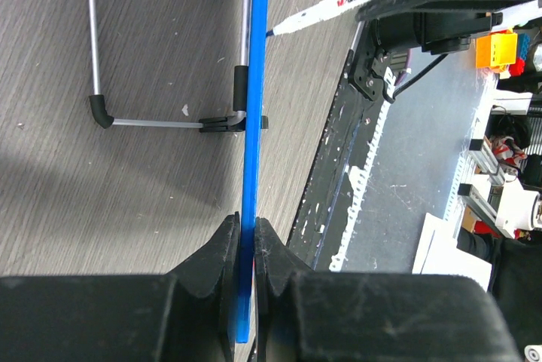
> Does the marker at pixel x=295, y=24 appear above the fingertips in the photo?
yes
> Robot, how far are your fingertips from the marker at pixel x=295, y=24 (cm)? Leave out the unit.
11.7
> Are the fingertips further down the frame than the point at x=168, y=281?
no
